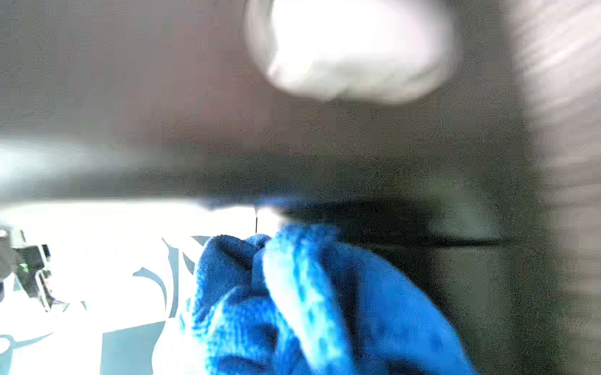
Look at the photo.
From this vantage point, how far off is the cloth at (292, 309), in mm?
56mm

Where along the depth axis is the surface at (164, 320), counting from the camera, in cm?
60.3cm

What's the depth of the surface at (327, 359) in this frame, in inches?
2.0in

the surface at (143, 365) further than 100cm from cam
No

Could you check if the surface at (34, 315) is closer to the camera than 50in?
Yes

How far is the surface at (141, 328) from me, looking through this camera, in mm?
580mm

